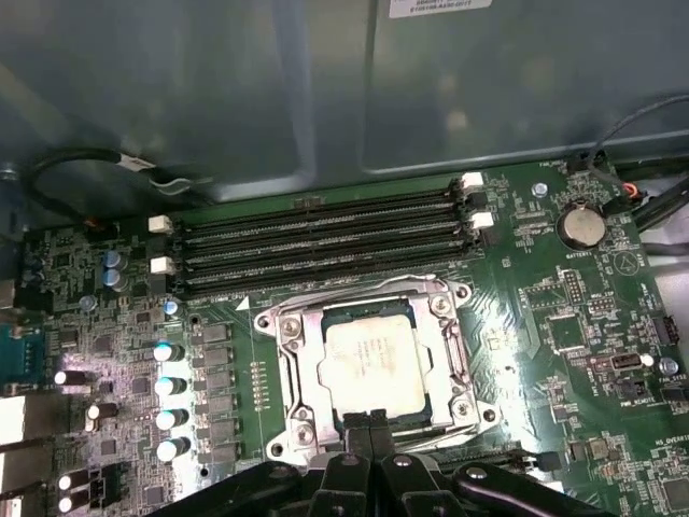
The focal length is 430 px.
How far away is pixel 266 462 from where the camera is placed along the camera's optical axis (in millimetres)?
106

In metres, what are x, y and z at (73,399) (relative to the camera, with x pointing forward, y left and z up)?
(0.189, 0.120, -0.061)

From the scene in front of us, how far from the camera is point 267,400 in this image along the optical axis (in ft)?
0.623

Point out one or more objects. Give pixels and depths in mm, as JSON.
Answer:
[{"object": "cpu cover", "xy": [298, 371], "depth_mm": 189}]

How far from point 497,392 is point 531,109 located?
124mm

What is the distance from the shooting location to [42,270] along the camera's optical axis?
0.673ft

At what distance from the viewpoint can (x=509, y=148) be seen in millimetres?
210

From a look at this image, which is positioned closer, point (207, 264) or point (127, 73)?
point (127, 73)

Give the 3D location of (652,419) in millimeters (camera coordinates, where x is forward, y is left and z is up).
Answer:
(189, -139, -70)

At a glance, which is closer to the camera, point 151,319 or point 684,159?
point 151,319

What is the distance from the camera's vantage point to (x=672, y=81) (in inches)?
6.90

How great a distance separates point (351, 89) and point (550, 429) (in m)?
0.166

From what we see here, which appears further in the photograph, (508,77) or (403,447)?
(403,447)

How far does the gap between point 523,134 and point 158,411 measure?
0.209 meters

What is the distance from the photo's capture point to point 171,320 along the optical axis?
0.199 metres

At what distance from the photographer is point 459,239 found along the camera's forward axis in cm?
20.8

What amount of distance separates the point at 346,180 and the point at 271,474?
14.8cm

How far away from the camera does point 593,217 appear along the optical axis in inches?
8.21
